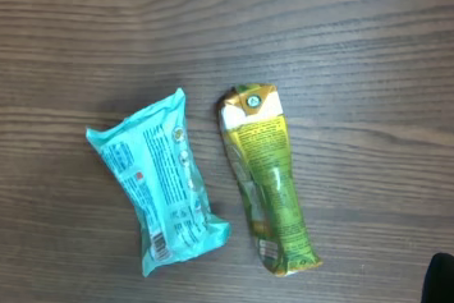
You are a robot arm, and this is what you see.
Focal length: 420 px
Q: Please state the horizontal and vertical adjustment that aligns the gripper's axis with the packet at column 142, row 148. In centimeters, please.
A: 4.2cm left, then 7.9cm down
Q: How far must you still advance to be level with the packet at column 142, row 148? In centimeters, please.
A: about 20.7cm
